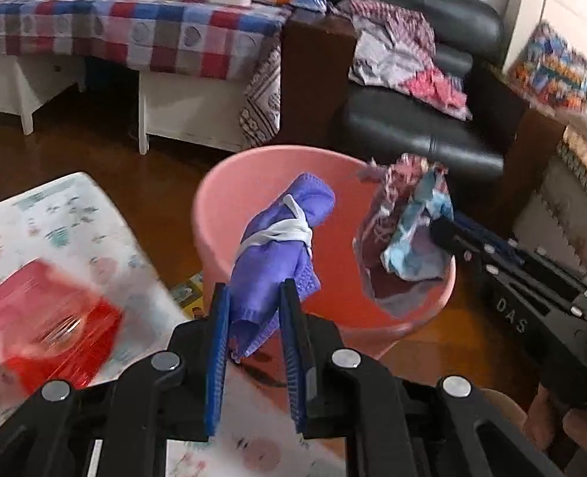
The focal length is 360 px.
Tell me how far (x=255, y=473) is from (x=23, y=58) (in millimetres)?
1394

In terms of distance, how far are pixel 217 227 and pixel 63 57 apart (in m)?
1.401

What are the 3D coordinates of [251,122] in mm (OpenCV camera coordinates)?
(-113, -316, 946)

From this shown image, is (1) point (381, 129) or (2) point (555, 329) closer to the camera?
(2) point (555, 329)

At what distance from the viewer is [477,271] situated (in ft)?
0.535

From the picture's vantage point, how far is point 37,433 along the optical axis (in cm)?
5.2

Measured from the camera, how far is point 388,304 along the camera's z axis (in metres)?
0.223

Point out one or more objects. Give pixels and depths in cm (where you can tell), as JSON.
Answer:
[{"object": "red packet", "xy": [48, 332], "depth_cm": 17.4}, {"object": "black armchair", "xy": [405, 129], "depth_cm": 92.2}, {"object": "white band", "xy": [280, 238]}, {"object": "flowered table", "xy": [72, 209], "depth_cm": 26.9}, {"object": "checked-cloth table", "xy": [119, 33], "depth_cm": 80.4}, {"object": "wrapper", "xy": [406, 232], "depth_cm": 20.7}]

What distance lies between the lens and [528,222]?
106.3 centimetres

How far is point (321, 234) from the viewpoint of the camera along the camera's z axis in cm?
42.4

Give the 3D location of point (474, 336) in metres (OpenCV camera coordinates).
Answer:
(0.509, 0.281, 0.900)

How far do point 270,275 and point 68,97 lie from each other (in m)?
1.696

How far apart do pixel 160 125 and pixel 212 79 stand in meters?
0.262

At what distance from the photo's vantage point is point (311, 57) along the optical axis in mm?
817

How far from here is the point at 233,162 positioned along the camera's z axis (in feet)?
1.044

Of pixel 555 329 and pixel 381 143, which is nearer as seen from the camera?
pixel 555 329

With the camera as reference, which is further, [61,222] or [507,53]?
[507,53]

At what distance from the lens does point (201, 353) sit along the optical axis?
0.288ft
